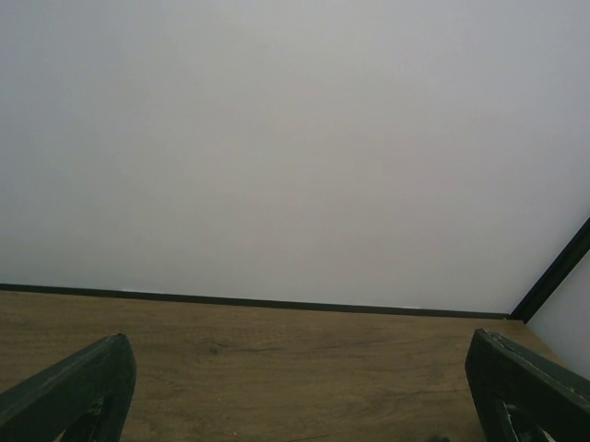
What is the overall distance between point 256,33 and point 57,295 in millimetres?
441

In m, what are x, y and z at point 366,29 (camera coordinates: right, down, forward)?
(0.085, -0.245, 0.450)

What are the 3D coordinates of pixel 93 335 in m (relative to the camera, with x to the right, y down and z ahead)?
(-0.267, 0.145, 0.465)

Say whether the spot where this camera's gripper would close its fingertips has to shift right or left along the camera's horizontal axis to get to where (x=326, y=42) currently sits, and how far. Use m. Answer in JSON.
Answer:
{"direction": "right", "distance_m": 0.034}

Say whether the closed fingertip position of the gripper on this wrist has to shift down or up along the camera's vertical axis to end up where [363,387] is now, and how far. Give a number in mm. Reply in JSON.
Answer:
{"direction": "down", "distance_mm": 207}

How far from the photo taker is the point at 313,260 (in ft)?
2.08

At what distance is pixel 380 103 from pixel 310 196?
6.67 inches

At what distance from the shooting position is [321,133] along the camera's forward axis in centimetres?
51.1

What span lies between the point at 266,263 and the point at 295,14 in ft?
1.22

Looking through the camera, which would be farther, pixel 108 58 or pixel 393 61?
pixel 393 61

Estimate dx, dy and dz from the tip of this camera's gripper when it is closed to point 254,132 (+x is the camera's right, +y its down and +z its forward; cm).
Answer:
(-6.0, -15.9, 39.1)

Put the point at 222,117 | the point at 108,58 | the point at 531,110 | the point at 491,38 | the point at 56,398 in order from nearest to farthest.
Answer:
1. the point at 56,398
2. the point at 108,58
3. the point at 222,117
4. the point at 491,38
5. the point at 531,110

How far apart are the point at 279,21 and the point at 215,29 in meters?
0.08

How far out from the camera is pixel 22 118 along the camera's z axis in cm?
40.9

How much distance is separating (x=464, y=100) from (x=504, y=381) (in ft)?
1.81

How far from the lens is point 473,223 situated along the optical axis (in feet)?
2.26

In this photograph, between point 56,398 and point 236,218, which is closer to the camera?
point 56,398

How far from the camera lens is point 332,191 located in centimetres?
57.0

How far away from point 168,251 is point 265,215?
15.8 centimetres

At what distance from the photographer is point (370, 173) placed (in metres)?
0.57

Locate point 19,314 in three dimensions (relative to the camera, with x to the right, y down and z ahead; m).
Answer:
(-0.358, 0.116, 0.459)

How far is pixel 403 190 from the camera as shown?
60.3 cm

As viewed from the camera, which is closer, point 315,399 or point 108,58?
point 108,58

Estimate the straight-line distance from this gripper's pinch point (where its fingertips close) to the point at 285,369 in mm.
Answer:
457

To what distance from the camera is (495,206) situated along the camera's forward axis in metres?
0.68

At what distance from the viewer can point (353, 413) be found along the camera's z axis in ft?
1.60

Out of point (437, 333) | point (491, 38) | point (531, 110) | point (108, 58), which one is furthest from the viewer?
point (437, 333)
